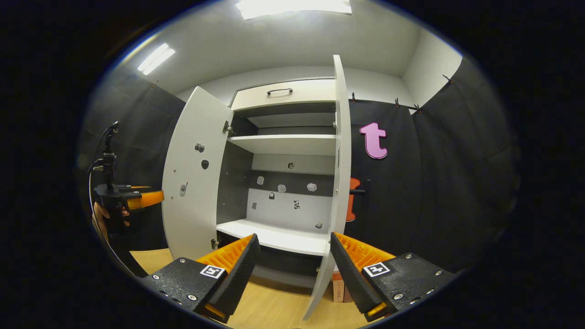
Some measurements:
> What is the depth value of the spot at 341,116 in meters? Just the number.
0.209
> What's the camera's distance to the spot at 200,89 in meters? Just the number.
0.400
> Give me the depth of the spot at 274,244. (Unit: meters) Just the number.
0.484
> Guess how far the spot at 284,111 is from the lens. (Unit: meters) Just the number.
0.631
> 0.35 metres — is the spot at 337,223 closer than that to the camera?
Yes.
